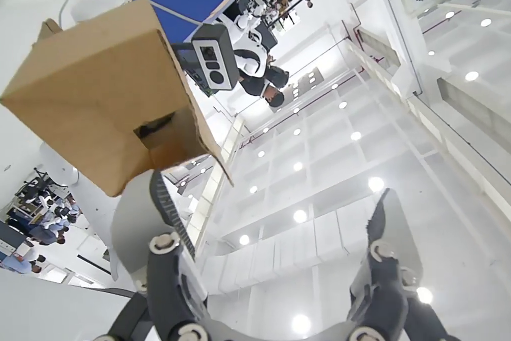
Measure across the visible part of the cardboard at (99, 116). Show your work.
True size ~ 8.3 cm
Opposite edges: (46, 142), (184, 76)
Apparent size = sqrt((184 - 46)**2 + (142 - 76)**2) = 153 px
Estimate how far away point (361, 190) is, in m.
6.703
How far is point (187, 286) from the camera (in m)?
0.080
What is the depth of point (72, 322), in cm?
32.9
